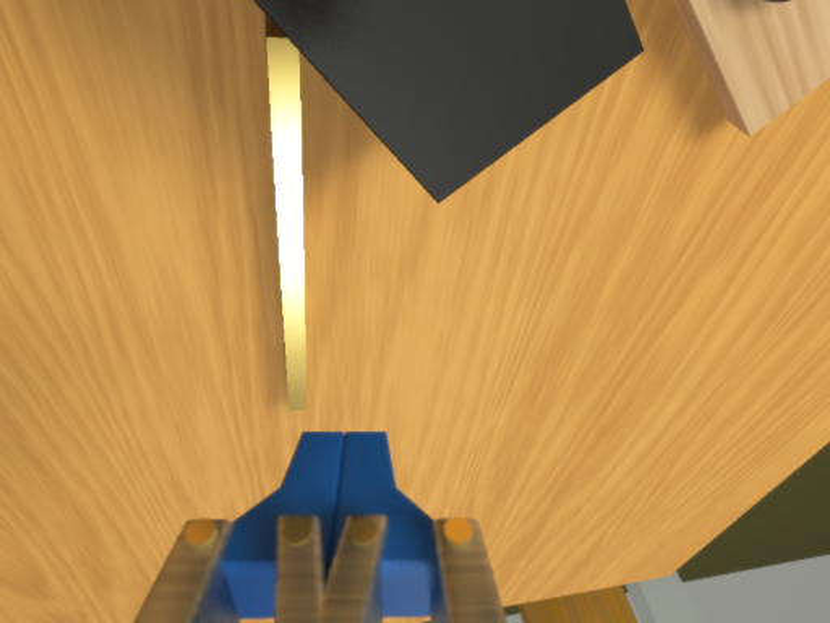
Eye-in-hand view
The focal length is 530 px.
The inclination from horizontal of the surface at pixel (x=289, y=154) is 0°.
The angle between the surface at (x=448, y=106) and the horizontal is 0°.
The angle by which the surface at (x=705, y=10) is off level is 1°.
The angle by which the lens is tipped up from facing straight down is 46°.
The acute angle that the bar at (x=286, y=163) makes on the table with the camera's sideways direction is 83°.
